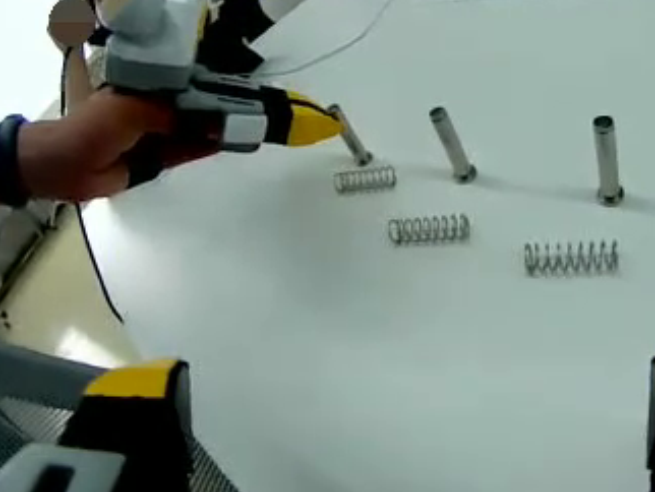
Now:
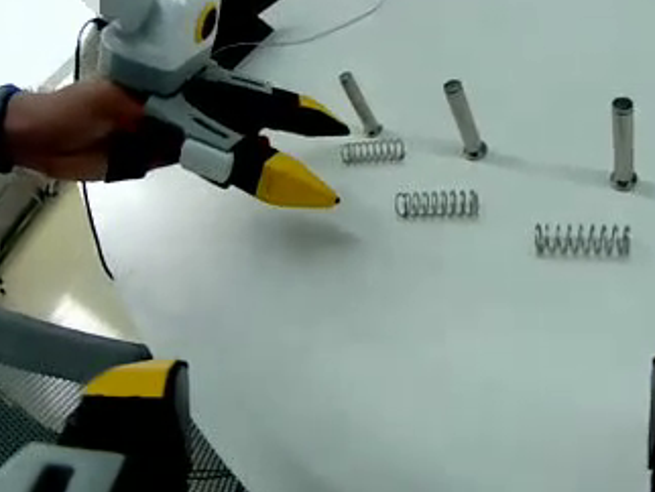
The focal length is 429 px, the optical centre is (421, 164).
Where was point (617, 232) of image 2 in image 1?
[605, 248]
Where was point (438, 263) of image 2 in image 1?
[431, 286]
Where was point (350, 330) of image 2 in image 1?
[350, 355]
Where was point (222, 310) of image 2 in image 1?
[225, 340]
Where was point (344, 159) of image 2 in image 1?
[338, 188]
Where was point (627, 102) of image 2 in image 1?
[608, 120]
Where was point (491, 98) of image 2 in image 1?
[476, 122]
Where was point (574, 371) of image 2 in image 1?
[568, 385]
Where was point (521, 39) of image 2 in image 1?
[506, 59]
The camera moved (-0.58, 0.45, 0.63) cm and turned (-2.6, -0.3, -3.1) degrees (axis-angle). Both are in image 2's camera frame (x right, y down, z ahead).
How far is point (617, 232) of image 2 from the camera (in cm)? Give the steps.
Match in image 1: (605, 248)
Lens distortion: too large to triangulate
Depth by eye: about 20.3 cm
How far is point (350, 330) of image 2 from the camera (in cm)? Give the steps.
Match in image 1: (350, 355)
Lens distortion: too large to triangulate
Depth by eye: about 22.6 cm
